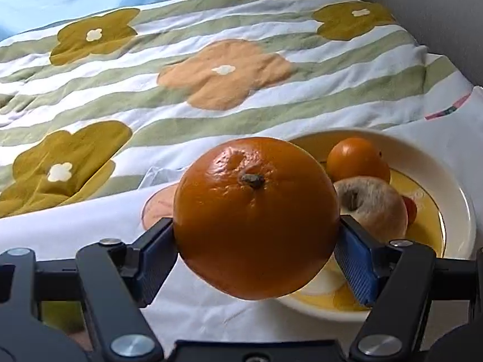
If the photo were rotated a quarter turn counterclockwise, would the cream plate at (446,221) end up nearer the bottom or top?
=> top
Poking the cream plate at (446,221) so it moves toward the image's vertical centre line: left or right side?
=> right
